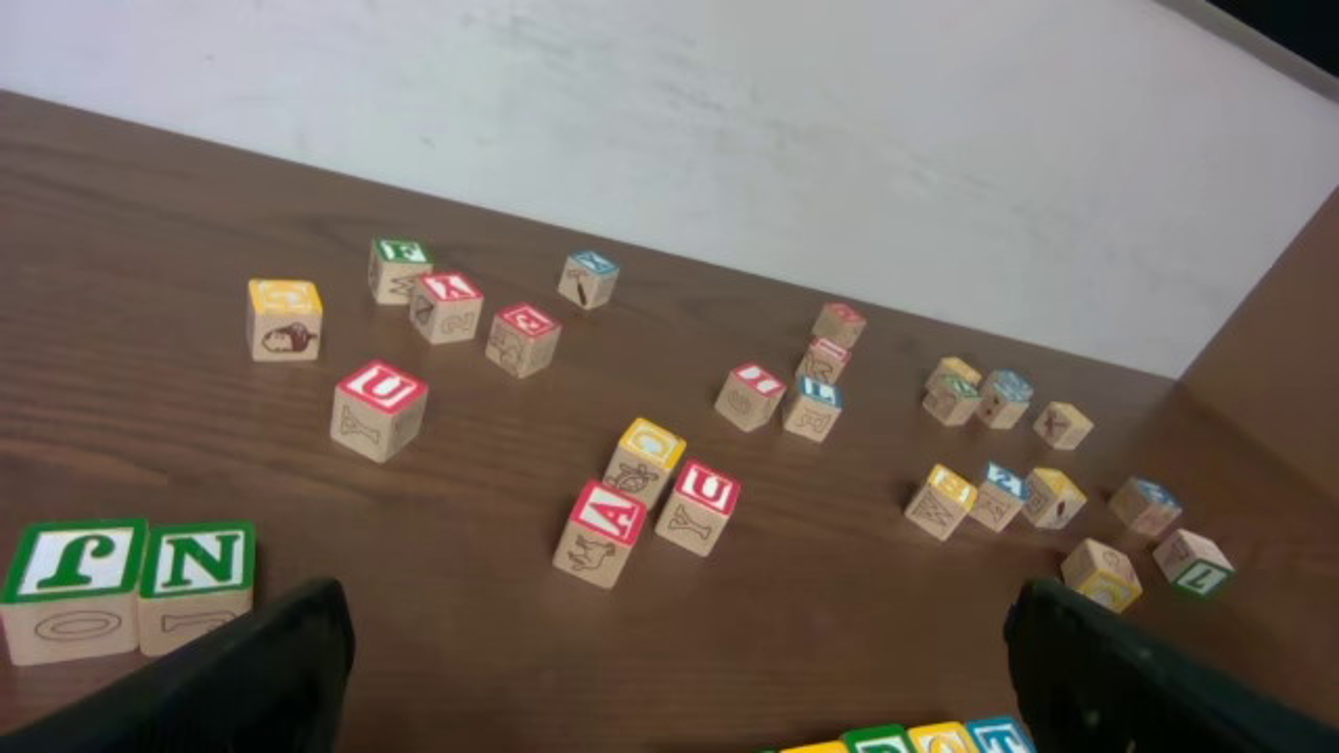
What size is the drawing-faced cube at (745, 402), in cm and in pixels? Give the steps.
Real size ≈ 3.8 cm
Edges: (734, 422), (764, 371)
Size in the image = √((764 − 734)² + (422 − 371)²) = 59 px
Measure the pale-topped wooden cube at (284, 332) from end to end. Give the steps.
Real size ≈ 4.1 cm
Edges: (284, 281), (284, 360)
Size in the image = 360 − 281 = 79 px
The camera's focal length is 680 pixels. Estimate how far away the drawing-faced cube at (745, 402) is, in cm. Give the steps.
Distance = focal length × real size ÷ size in the image = 680 × 3.8 ÷ 59 = 43.8 cm
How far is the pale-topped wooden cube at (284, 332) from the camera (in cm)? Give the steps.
Distance = focal length × real size ÷ size in the image = 680 × 4.1 ÷ 79 = 35.3 cm
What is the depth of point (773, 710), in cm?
28.4
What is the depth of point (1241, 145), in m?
0.747
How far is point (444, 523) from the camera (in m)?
0.301
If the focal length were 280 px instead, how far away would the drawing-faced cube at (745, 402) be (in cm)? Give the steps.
Distance = focal length × real size ÷ size in the image = 280 × 3.8 ÷ 59 = 18.0 cm
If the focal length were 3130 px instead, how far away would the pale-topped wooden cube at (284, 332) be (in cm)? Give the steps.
Distance = focal length × real size ÷ size in the image = 3130 × 4.1 ÷ 79 = 162.4 cm
